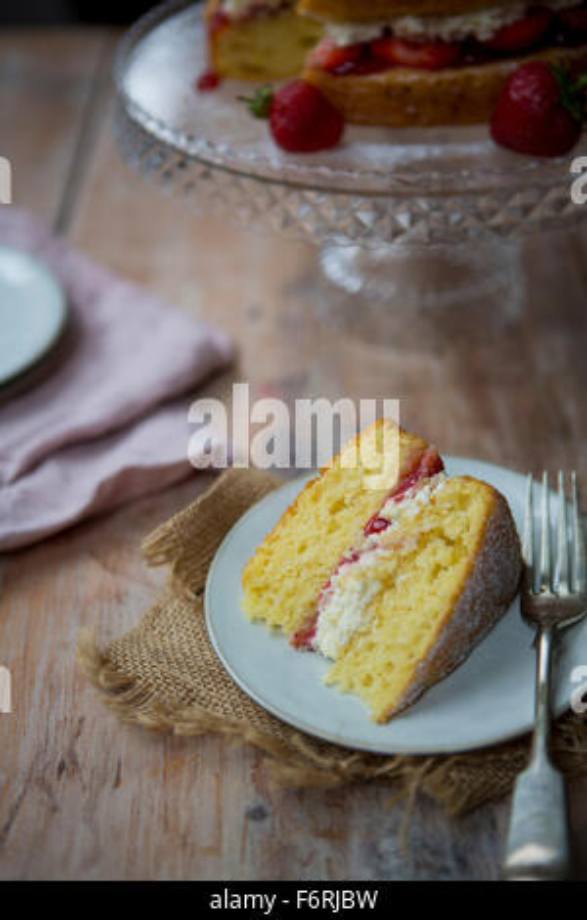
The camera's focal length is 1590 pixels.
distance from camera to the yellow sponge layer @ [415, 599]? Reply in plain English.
58.4 centimetres.
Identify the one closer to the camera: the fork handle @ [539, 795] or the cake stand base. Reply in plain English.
Should be the fork handle.
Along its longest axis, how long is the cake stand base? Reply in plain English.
About 10.9 centimetres.
